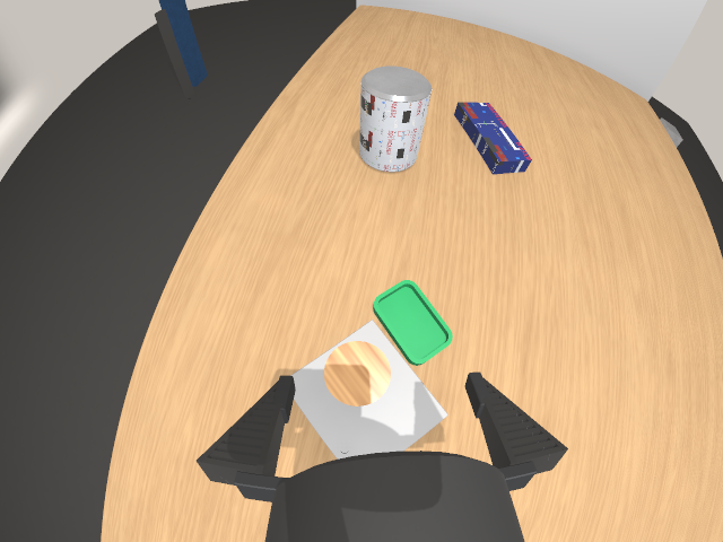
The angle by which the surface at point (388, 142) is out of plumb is 0°.
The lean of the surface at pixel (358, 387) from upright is 90°.
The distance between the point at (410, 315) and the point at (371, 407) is 9 centimeters.
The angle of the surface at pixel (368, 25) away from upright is 90°.
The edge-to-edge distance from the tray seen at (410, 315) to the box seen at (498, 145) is 20 centimeters.
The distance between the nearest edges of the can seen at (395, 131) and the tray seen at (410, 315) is 14 centimeters.
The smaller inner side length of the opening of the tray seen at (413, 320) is 4 centimeters.
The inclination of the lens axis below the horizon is 65°.
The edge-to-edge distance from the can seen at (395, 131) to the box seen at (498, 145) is 9 centimeters.
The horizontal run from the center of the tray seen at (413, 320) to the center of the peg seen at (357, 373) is 7 centimeters.
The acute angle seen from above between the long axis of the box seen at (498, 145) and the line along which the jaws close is 77°.
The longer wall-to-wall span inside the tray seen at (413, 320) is 7 centimeters.
